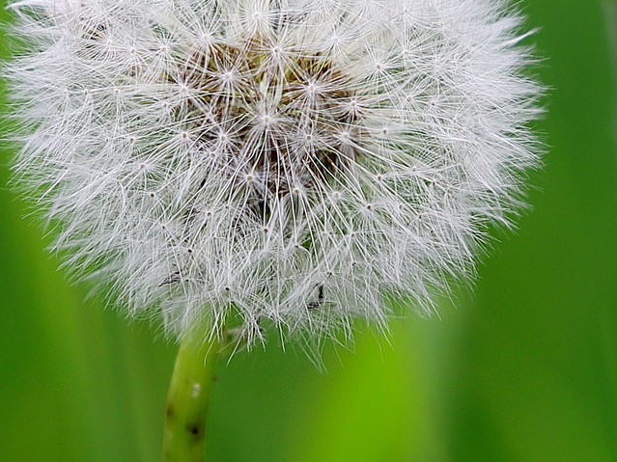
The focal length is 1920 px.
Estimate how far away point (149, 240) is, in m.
0.14
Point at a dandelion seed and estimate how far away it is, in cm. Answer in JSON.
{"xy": [270, 102], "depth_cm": 14.7}
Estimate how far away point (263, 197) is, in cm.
14.7
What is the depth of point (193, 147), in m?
0.15
